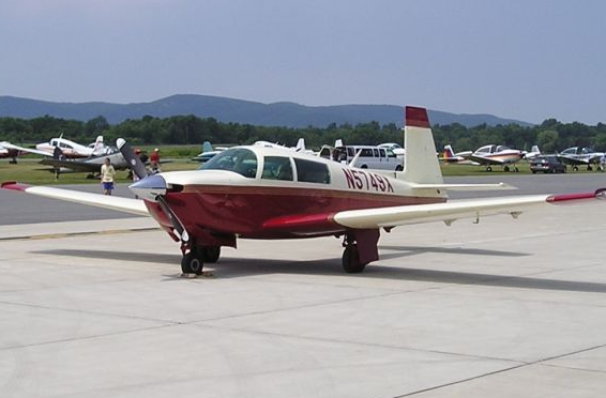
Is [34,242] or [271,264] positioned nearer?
[271,264]

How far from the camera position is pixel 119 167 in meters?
54.7

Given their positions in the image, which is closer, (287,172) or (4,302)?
(4,302)

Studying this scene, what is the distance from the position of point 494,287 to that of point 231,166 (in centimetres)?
428

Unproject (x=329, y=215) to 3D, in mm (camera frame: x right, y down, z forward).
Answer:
(384, 243, 14858)

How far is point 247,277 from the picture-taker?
14573 millimetres

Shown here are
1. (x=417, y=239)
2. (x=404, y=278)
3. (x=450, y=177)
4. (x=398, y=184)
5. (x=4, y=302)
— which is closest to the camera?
(x=4, y=302)

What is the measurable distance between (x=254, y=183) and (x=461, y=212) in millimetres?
3055

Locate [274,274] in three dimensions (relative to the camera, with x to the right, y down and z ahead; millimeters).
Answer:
(-419, 1115, 14990)

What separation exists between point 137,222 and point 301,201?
11308mm

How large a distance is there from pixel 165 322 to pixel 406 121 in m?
8.01

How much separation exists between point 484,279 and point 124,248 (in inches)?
296

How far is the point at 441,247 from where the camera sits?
19.2m

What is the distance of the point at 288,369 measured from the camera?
8.36 m

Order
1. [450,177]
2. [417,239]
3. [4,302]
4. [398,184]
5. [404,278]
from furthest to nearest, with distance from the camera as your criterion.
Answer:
[450,177] > [417,239] > [398,184] > [404,278] > [4,302]

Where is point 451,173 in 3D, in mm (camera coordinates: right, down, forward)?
(9834, -1668, 67130)

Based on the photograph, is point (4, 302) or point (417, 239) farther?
point (417, 239)

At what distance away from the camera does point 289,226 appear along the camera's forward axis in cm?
1498

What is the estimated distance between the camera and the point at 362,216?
1454cm

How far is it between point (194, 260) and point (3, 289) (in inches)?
106

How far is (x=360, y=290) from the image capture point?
1315 cm

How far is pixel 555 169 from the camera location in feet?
236

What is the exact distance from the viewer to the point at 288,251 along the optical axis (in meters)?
18.3
